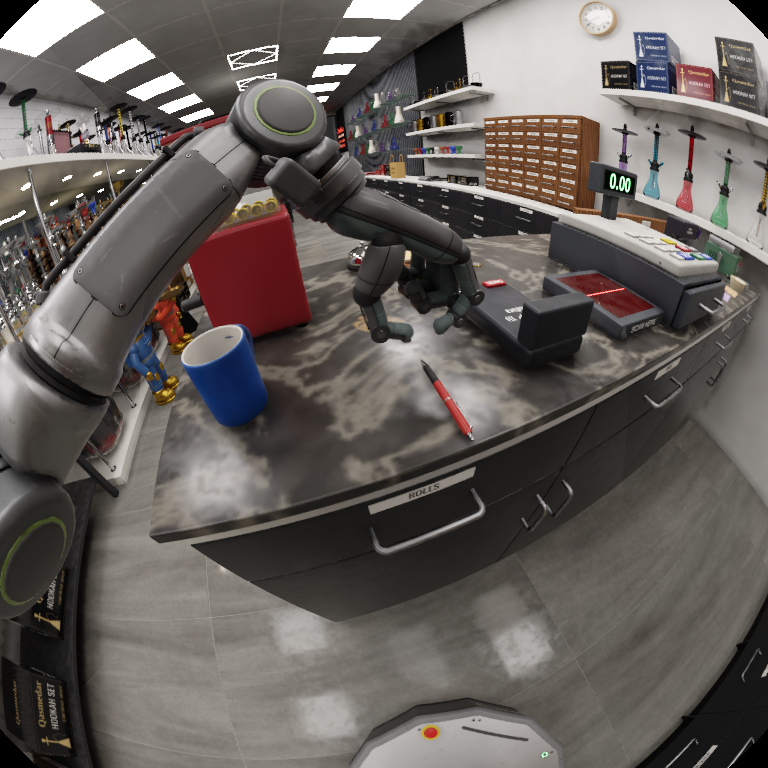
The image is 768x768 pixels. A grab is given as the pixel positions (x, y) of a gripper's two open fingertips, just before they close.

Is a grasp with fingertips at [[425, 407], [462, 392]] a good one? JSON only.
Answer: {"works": true}

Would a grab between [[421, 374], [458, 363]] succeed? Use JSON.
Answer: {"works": false, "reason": "off_balance"}

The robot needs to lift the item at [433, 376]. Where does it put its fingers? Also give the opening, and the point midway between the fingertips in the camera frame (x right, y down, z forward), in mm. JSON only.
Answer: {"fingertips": [[431, 401], [456, 393]], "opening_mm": 31, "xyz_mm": [67, 15, 344]}

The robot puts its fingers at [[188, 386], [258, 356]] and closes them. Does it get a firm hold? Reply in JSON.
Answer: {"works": true}

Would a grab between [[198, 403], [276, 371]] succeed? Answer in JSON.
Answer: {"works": false, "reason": "slips"}

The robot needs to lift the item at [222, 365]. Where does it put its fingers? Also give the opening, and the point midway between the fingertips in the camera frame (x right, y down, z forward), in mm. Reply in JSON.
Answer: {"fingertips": [[188, 383], [255, 348]], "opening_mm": 90, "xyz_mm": [-184, -21, 321]}

